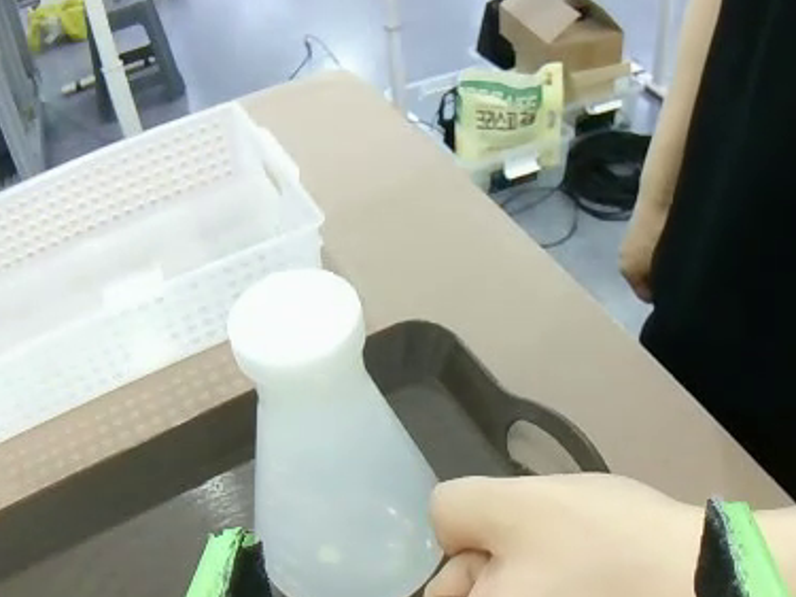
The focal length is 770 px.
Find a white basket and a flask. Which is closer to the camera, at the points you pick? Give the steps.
White basket: at (102, 270), depth ≈ 57.8 cm
Flask: at (344, 476), depth ≈ 31.8 cm
Compare the depths: 31.8 < 57.8
Closer to the camera: flask
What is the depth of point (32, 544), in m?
0.398
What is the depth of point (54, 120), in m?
2.537
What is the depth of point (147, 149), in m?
0.585
